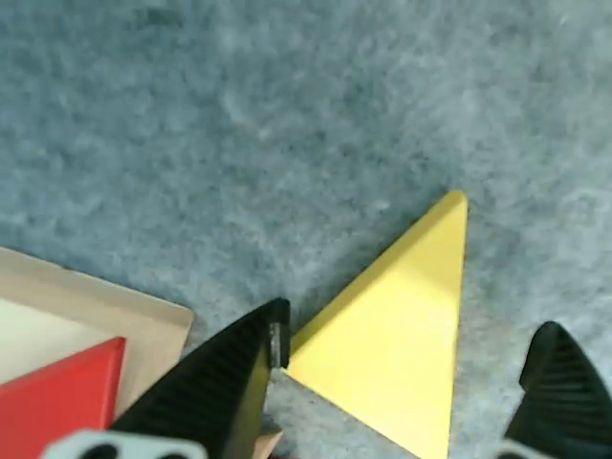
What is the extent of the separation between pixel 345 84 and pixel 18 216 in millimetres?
90

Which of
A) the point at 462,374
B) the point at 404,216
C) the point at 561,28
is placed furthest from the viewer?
the point at 462,374

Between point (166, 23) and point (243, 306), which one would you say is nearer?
point (166, 23)

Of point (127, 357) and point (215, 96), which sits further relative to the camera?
point (127, 357)

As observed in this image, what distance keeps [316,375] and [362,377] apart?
1.3 centimetres

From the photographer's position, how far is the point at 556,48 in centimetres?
8.9

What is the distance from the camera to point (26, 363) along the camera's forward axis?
0.429 feet

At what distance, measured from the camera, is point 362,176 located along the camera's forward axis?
0.104m

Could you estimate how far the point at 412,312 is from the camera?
0.110 m

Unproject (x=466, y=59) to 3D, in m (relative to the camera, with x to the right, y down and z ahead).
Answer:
(0.031, -0.036, 0.091)

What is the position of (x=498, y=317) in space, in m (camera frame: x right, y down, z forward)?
(0.051, 0.025, 0.121)

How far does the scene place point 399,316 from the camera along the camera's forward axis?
0.365 ft

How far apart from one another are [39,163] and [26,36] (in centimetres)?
2.9

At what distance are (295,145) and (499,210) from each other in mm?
52

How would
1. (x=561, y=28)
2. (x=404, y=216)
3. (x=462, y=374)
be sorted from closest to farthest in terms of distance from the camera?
(x=561, y=28), (x=404, y=216), (x=462, y=374)

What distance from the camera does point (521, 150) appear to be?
99 mm

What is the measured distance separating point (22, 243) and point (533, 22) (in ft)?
0.440

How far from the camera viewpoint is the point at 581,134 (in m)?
0.097

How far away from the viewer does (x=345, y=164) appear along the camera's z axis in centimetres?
10.3

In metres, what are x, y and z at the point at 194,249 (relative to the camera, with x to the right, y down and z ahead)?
(-0.033, 0.005, 0.115)

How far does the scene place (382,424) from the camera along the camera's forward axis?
12.9 cm

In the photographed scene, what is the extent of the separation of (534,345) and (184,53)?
0.103 meters
